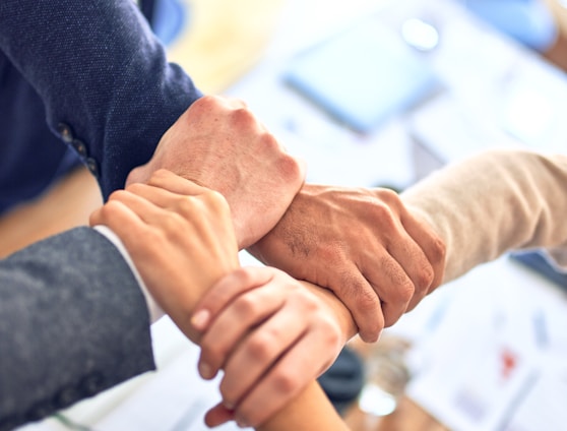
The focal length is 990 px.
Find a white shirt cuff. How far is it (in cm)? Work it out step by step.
Location: (126, 256)
Edges: (102, 225), (160, 317)
Size in pixels = sqrt((160 - 102)^2 + (317 - 225)^2) = 109 px
Actual size ≈ 7.5 cm
Distance from the camera = focal length * actual size / size in pixels = 990 * 7.5 / 109 = 68.1 cm
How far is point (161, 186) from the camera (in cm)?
74.5
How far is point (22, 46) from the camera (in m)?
0.82
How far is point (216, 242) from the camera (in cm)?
70.2
